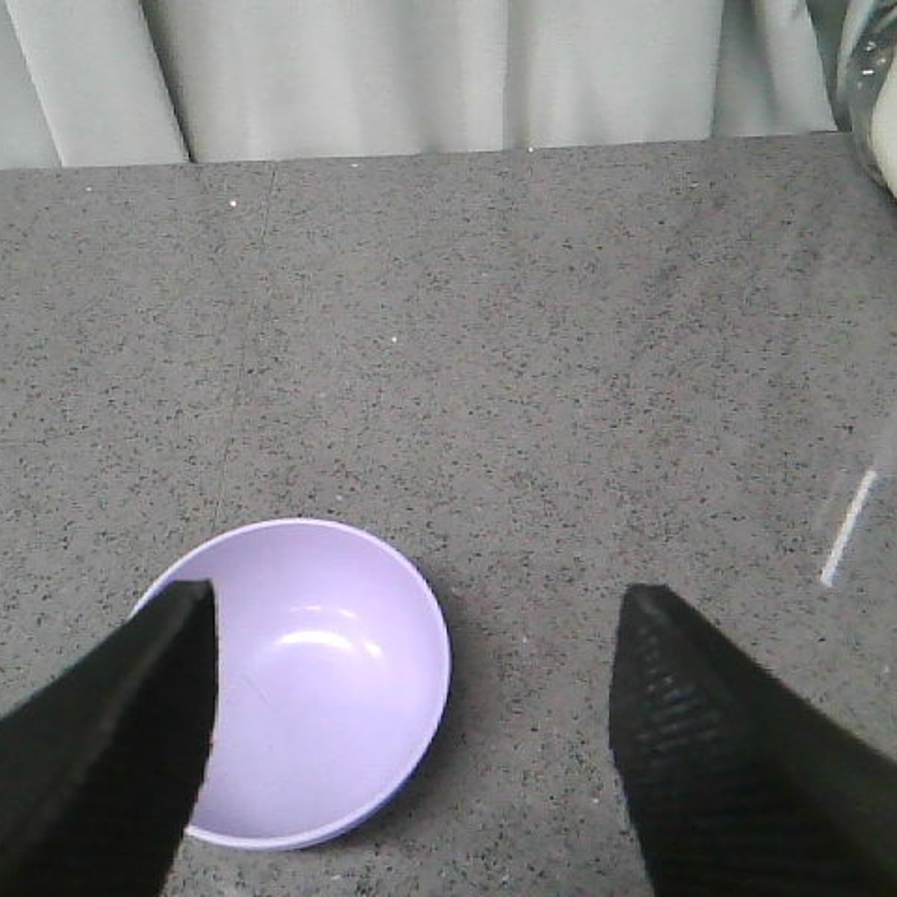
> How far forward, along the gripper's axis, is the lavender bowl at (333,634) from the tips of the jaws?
roughly 25.2 centimeters
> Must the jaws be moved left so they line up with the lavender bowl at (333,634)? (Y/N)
Y
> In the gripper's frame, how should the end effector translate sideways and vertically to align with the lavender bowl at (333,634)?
3.7 centimeters to the left / 16.9 centimeters down
